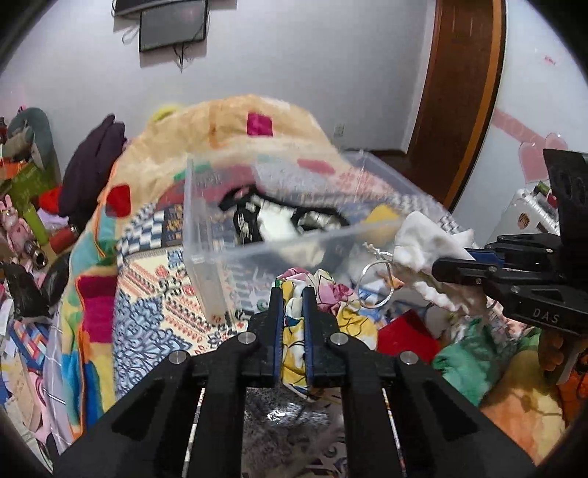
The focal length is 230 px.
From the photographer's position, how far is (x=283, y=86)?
1.297 m

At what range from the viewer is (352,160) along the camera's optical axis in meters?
0.322

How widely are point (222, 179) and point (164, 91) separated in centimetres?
120.5

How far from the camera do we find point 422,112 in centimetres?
170.4

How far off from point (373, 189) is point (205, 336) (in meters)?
0.293

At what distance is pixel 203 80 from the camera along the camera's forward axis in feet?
3.481

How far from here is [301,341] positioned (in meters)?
0.105

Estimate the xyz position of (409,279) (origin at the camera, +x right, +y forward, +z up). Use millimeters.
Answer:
(89, 157, -32)

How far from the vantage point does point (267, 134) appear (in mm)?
643

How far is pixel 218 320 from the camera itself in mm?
174

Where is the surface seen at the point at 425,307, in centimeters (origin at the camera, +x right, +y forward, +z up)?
(13.9, 20.2, -7.4)

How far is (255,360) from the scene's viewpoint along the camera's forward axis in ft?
0.237

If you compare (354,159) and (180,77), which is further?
(180,77)

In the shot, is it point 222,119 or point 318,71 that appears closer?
point 222,119

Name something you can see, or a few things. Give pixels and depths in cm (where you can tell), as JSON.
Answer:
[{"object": "floral yellow-and-pink cloth", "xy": [294, 342], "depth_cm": 10.6}, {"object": "clear plastic bin", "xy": [206, 235]}]

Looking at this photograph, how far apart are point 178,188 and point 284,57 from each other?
1348 mm

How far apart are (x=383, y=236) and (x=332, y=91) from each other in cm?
168.4

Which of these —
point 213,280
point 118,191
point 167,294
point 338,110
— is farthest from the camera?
point 338,110
